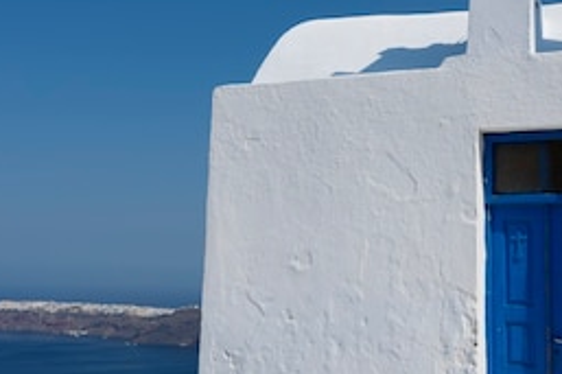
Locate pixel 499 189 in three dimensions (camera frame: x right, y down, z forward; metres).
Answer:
(1.48, 0.02, 5.03)

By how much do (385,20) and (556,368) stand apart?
3.56m

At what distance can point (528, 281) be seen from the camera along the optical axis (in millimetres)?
4804

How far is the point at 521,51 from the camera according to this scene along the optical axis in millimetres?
4797

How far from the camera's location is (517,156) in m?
5.06

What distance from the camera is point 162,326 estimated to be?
65.3 m

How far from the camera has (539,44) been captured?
18.7 ft

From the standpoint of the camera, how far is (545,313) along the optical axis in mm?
4739

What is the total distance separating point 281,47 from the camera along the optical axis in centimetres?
687

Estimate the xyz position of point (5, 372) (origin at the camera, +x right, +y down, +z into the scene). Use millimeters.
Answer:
(-16775, 11495, 50766)

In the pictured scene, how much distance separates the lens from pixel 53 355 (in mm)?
60161

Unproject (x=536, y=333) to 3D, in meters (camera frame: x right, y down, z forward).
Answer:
(1.64, 0.94, 4.75)

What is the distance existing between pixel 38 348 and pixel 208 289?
214ft

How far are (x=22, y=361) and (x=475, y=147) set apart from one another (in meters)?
56.4

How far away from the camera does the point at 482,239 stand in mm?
4844

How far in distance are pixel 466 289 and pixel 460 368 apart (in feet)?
1.63
